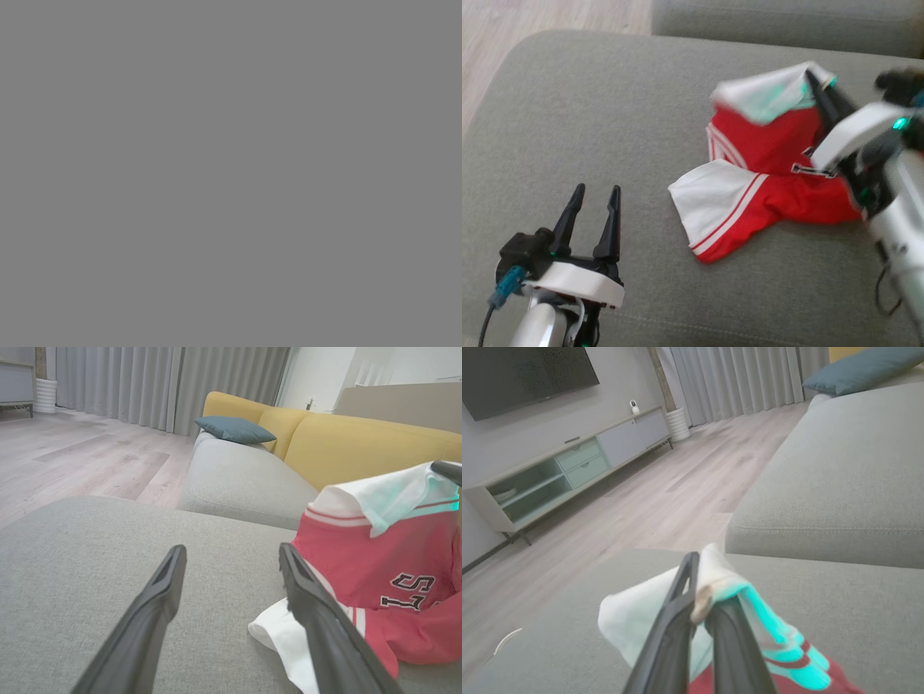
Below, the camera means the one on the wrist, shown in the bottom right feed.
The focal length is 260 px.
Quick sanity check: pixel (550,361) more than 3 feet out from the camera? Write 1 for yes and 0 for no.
1
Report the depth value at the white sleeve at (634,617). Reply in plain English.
From the lens, the white sleeve at (634,617) is about 0.5 feet away.
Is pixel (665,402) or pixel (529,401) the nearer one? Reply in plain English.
Between pixel (665,402) and pixel (529,401), the lens is nearest to pixel (529,401).
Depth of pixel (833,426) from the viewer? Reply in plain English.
Pixel (833,426) is at a depth of 2.8 feet.
